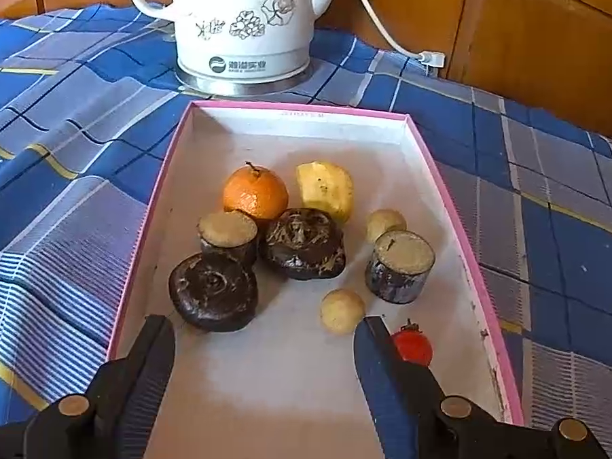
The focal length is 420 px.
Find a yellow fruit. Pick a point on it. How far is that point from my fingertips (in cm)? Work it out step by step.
Where the fingertips would meet: at (261, 323), depth ≈ 13.1 cm
Yellow fruit: at (324, 183), depth ≈ 26.8 cm
Forward = object depth - fingertip depth = 26.8 - 13.1 = 13.7 cm
Right of the fingertips ≈ 4.0 cm
Down from the fingertips ≈ -5.4 cm
Distance = √(forward² + right² + down²) = √(13.7² + 4.0² + (-5.4)²) = 15.3 cm
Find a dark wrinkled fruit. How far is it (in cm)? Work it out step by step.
Pixel: (301, 242)
Edges: (261, 244), (343, 244)
Span in the image = 343 - 261 = 82 px
Physical span ≈ 4.7 cm
Distance from the camera = focal length × physical span / span in the image = 420 × 4.7 / 82 = 24.1 cm
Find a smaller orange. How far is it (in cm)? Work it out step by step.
Pixel: (252, 190)
Edges: (225, 182), (288, 201)
Span in the image = √((288 - 225)² + (201 - 182)²) = 66 px
Physical span ≈ 4.0 cm
Distance from the camera = focal length × physical span / span in the image = 420 × 4.0 / 66 = 25.5 cm
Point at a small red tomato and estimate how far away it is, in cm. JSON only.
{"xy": [410, 343], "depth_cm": 18.6}
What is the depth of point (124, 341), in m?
0.185
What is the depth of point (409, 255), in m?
0.222
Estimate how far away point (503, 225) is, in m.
0.294
